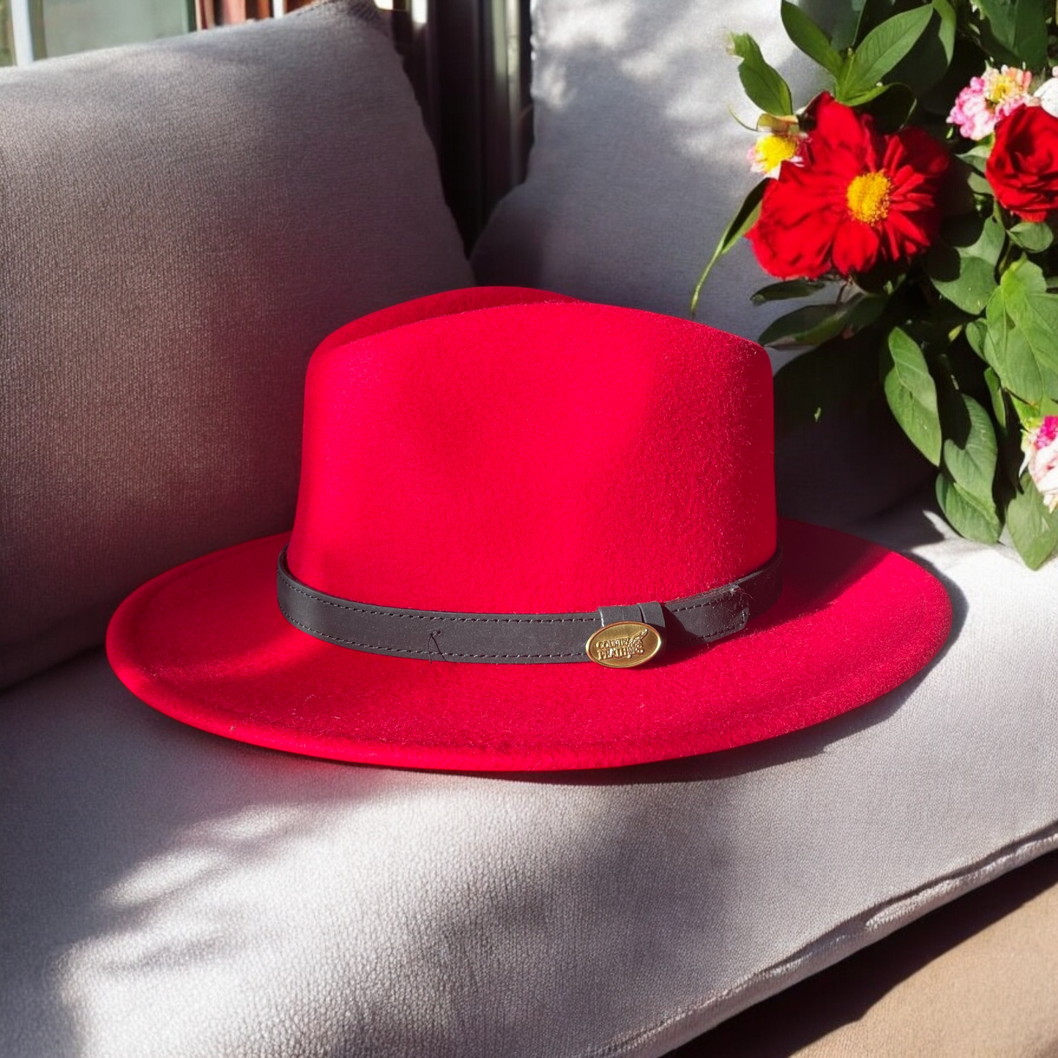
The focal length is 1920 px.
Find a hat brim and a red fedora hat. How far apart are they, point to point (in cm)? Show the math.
Hat brim: at (526, 711), depth ≈ 76.4 cm
Red fedora hat: at (532, 554), depth ≈ 77.8 cm
Gap across the image ≈ 6.2 cm
Depth gap = 77.8 − 76.4 = 1.4 cm
Distance = √(gap across the image² + depth gap²) = √(6.2² + 1.4²) = 6.4 cm
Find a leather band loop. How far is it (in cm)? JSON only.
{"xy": [522, 629], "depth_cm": 78.0}
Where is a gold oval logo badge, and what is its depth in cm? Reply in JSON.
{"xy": [623, 644], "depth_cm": 78.0}
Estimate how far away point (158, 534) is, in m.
0.889
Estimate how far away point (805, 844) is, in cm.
77.2
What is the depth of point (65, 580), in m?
0.858
